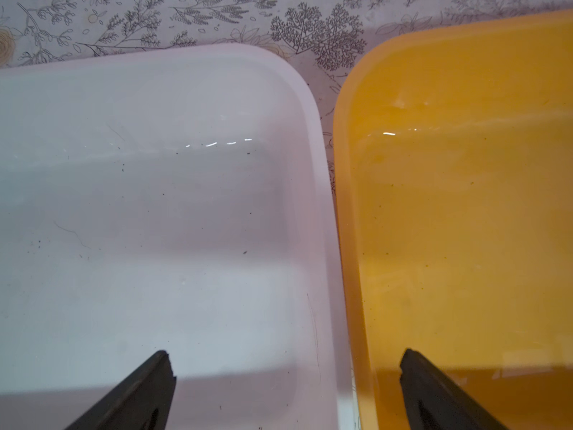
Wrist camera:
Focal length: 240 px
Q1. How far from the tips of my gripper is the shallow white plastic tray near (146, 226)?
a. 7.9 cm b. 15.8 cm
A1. b. 15.8 cm

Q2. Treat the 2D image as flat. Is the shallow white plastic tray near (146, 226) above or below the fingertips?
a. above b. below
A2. a. above

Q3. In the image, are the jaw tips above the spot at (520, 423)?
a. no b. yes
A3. b. yes

